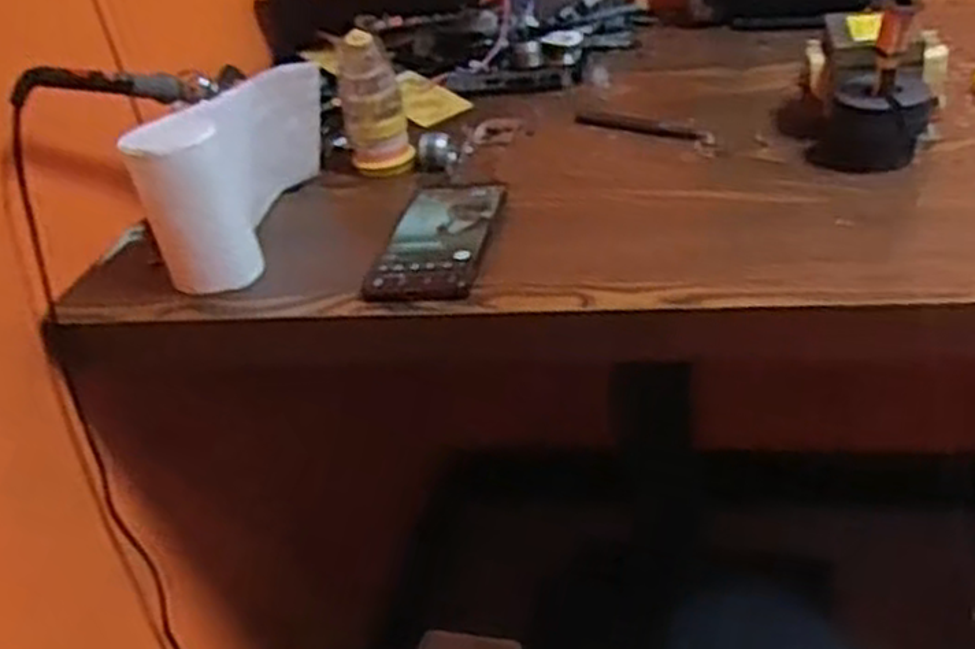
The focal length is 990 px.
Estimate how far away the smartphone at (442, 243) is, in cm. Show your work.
Edges: (361, 296), (504, 188)
True size across the view ≈ 12.4 cm
Size in pixels = √((504 - 361)² + (296 - 188)²) = 179 px
Depth = focal length · true size / size in pixels = 990 · 12.4 / 179 = 68.6 cm
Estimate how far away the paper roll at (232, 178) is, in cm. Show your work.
Edges: (124, 165), (322, 84)
True size across the view ≈ 15.1 cm
Size in pixels = √((322 - 124)² + (165 - 84)²) = 214 px
Depth = focal length · true size / size in pixels = 990 · 15.1 / 214 = 69.9 cm
